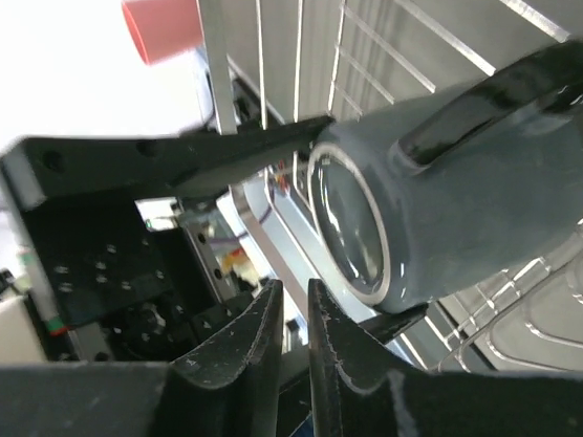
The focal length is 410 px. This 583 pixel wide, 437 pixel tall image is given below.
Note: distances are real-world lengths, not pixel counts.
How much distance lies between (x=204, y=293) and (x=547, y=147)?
0.16 meters

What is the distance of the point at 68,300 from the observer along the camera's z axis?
0.13 m

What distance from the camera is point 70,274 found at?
135 mm

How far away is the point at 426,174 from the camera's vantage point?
13.8cm

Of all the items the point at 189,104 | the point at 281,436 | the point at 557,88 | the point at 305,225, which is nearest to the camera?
the point at 557,88

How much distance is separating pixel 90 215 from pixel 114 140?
0.03m

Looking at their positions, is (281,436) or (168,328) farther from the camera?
(168,328)

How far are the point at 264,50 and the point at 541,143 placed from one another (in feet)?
1.21

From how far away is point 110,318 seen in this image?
0.500 ft

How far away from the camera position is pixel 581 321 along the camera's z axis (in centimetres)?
22.7

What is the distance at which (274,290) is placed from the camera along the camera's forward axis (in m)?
0.13

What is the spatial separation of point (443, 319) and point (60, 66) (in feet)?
2.18

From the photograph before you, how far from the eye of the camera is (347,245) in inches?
7.15

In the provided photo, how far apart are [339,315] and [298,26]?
316mm

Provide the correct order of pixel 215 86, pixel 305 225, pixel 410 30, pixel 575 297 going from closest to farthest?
pixel 575 297 → pixel 410 30 → pixel 215 86 → pixel 305 225

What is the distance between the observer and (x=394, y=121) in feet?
0.50

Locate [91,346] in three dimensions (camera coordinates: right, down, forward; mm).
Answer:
(-66, 42, 136)

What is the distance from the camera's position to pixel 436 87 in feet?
0.83

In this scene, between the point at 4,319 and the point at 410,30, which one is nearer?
the point at 4,319

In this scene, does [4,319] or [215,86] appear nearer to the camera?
[4,319]

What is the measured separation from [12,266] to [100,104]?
0.40 m

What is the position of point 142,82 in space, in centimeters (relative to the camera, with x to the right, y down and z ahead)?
(-26.6, -24.3, 74.5)

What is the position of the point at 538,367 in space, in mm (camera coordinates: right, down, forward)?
(171, 103, 273)
